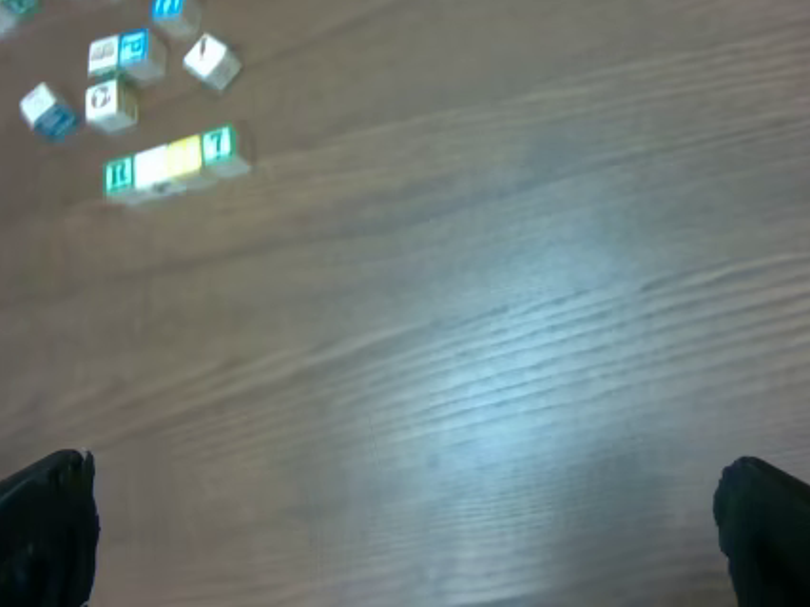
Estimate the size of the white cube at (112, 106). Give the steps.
Physical size ~ 4.4 cm
Endpoints: (112, 80), (112, 132)
Size in the image = 132 - 80 = 52 px
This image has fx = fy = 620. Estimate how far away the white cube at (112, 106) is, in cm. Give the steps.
Distance = focal length * physical size / size in the image = 620 * 4.4 / 52 = 52.5 cm
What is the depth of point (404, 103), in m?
0.494
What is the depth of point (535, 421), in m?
0.405
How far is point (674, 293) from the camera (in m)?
0.406
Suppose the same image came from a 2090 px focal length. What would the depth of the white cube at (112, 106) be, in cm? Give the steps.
Distance = focal length * physical size / size in the image = 2090 * 4.4 / 52 = 176.8 cm
